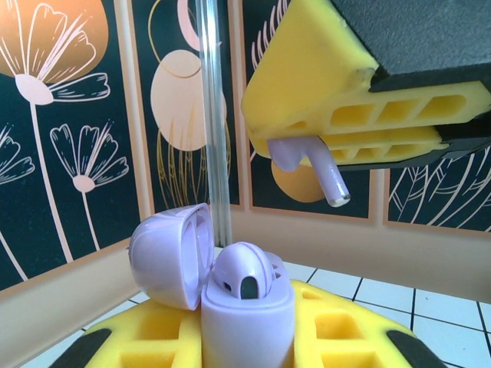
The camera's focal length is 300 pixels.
If the two objects were slid sideways until they lined up along the camera's line of sight, which would block the other from view, the lilac earbud at pixel x=331, y=175 or the seated earbud at pixel x=243, y=276? Answer in JSON. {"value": "the seated earbud"}
If this photo were flipped vertically, which side of the seated earbud at pixel x=243, y=276 would the lilac earbud at pixel x=331, y=175 appear on, right or left? Answer in JSON. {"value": "right"}
Discarding the one that sits higher in the picture, which of the lilac earbud at pixel x=331, y=175 or the seated earbud at pixel x=243, y=276 is kept? Answer in JSON. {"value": "the seated earbud"}
Would the lilac earbud at pixel x=331, y=175 have to move rightward in the image to sit directly above or below the seated earbud at pixel x=243, y=276? Answer in JSON. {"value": "no"}
